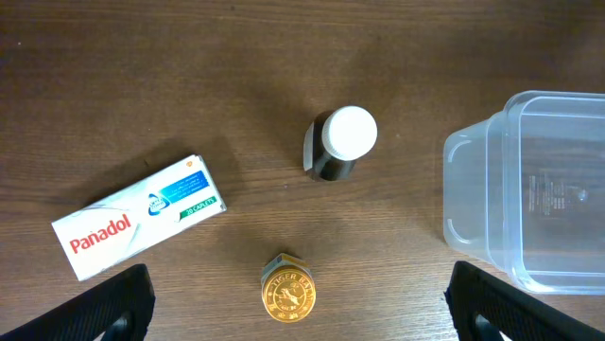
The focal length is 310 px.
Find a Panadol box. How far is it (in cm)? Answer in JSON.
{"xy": [137, 217], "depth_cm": 23.7}
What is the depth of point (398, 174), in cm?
29.4
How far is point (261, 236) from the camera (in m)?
0.28
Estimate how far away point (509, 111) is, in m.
0.21
